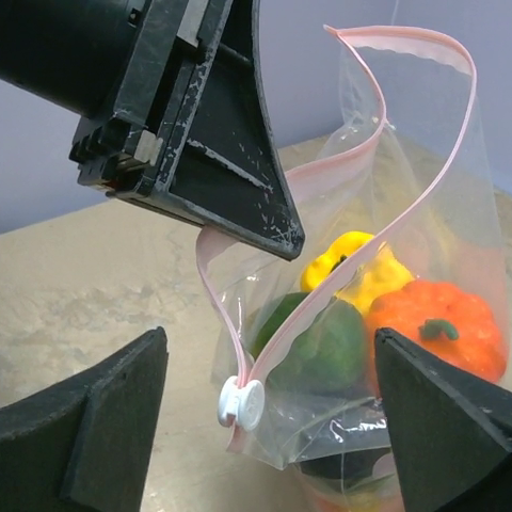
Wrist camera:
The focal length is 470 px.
(1) Lateral shift needed to align the end effector with the food seen at (x=438, y=315)?
Solution: 9.6 cm right.
(2) How far ahead of the fingertips is the food seen at (x=438, y=315), measured along the gripper's pointing direction?
Solution: 7.9 cm.
